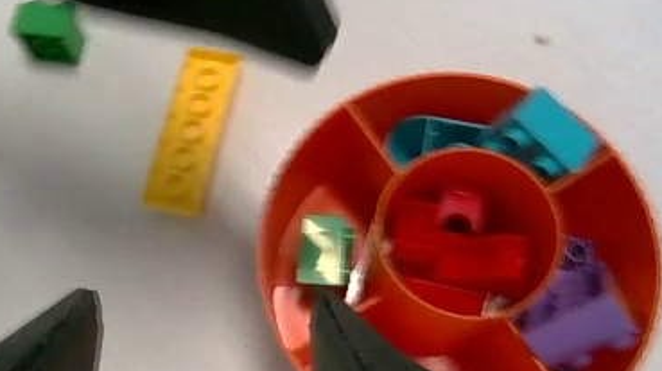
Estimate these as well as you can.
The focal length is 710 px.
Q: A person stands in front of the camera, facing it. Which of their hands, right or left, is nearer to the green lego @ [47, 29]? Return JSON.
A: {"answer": "right"}
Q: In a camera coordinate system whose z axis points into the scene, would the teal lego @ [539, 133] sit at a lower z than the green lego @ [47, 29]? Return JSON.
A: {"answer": "yes"}
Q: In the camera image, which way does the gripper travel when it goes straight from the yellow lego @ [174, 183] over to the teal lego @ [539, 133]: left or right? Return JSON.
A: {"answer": "right"}
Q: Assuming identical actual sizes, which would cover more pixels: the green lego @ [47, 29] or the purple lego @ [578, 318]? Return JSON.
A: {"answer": "the purple lego"}
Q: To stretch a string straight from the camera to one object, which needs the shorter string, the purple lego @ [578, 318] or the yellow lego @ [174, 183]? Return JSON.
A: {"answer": "the purple lego"}
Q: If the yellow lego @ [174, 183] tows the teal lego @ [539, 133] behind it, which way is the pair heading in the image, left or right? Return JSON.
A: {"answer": "left"}
